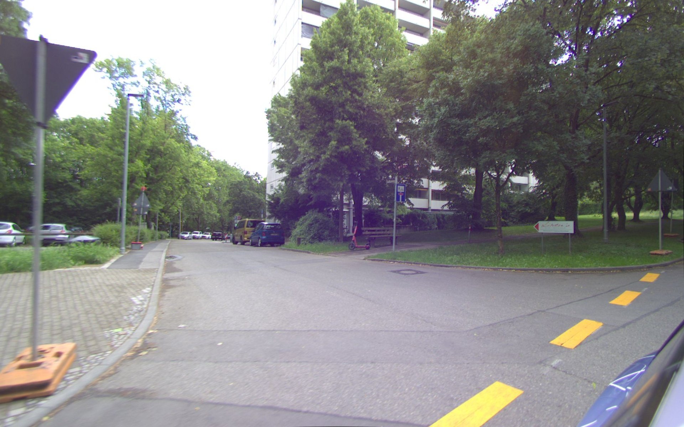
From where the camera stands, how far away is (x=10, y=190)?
46.9 meters

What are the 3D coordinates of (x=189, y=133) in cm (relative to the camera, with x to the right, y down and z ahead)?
(-1891, -929, 4513)

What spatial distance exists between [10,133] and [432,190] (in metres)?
42.6

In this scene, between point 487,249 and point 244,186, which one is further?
point 244,186

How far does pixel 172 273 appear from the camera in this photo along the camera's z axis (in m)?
9.22

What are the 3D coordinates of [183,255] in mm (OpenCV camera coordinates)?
(-6317, 1816, 14520)

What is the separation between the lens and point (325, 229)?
2082 cm

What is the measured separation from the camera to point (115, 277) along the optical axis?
837 cm

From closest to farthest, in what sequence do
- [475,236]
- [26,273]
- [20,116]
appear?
[26,273] < [475,236] < [20,116]

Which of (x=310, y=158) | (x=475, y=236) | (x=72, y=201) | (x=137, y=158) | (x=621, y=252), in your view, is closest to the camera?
(x=621, y=252)

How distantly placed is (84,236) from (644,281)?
1539 cm

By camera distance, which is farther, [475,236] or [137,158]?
[137,158]

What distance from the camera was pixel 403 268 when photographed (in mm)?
9696

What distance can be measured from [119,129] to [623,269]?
108 feet

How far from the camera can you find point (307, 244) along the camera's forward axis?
63.8 feet

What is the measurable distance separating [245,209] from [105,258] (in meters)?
55.8

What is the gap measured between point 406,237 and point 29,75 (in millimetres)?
21936

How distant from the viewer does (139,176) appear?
98.0 feet

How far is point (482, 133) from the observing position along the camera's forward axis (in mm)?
12328

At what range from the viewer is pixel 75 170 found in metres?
55.9

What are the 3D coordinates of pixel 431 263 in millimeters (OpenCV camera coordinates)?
(2927, 1622, 10936)

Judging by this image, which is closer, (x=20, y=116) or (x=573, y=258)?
(x=573, y=258)

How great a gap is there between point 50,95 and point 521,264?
1069cm
